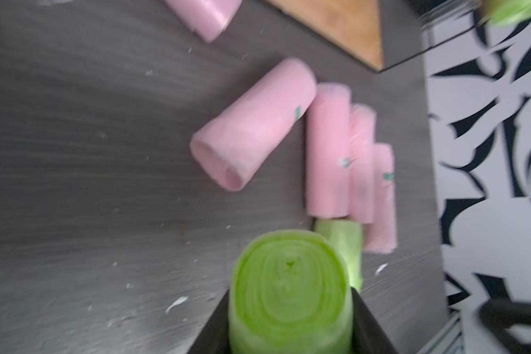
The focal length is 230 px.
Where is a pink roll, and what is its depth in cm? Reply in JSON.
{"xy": [237, 139], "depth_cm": 17.8}
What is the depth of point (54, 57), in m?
0.15
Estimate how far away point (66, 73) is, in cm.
15.1
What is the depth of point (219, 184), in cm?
21.1
